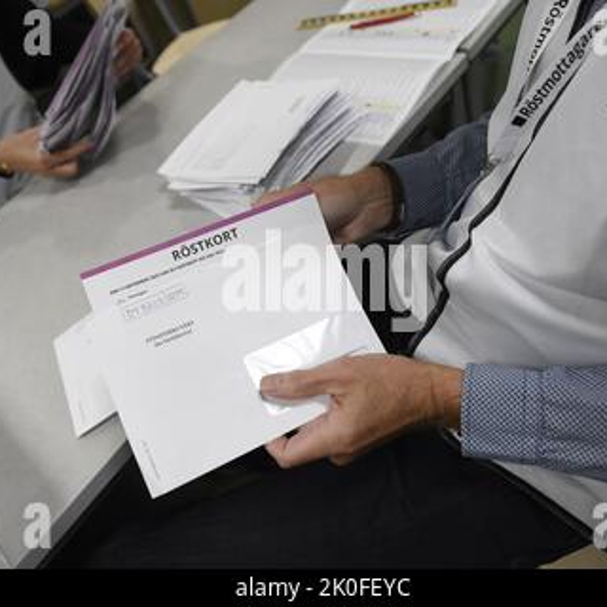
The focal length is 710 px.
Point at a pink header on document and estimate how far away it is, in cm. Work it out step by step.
Position in the image: (194, 234)
Edges: (82, 277), (312, 190)
Apparent span = √((312 − 82)² + (277 − 190)²) = 246 px
Physical span ≈ 20.0 cm
Distance from the camera = focal length × physical span ÷ apparent span = 710 × 20.0 ÷ 246 = 57.7 cm
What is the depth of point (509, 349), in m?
0.576
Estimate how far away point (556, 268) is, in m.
0.509
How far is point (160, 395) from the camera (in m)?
0.568
